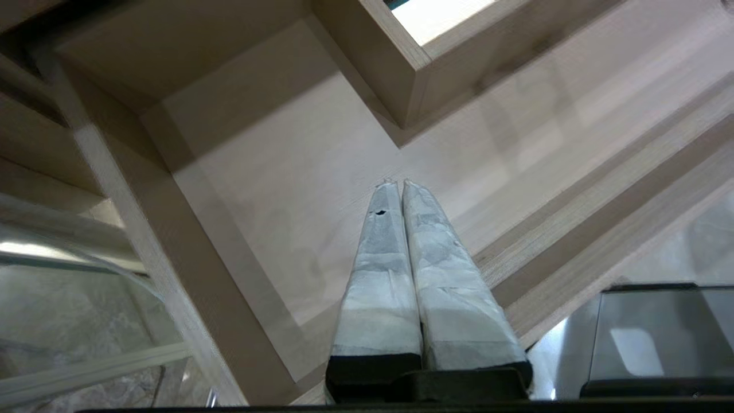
The spot at pixel x=280, y=253: less than 18cm from camera? No.
The spot at pixel x=630, y=106: less than 20cm from camera? No.
The spot at pixel x=386, y=152: less than 70cm from camera? Yes.
